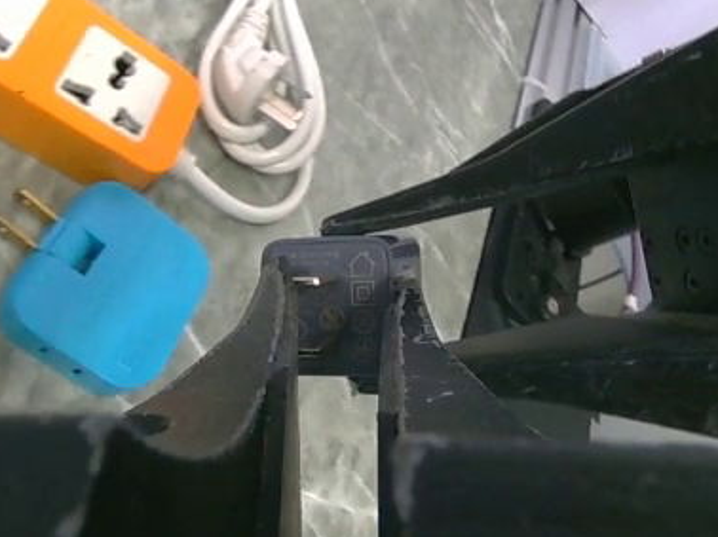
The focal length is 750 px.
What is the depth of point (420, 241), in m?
0.41
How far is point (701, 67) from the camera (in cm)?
11.8
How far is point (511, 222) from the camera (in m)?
0.47
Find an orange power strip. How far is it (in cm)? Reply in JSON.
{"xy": [16, 50], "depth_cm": 23.9}
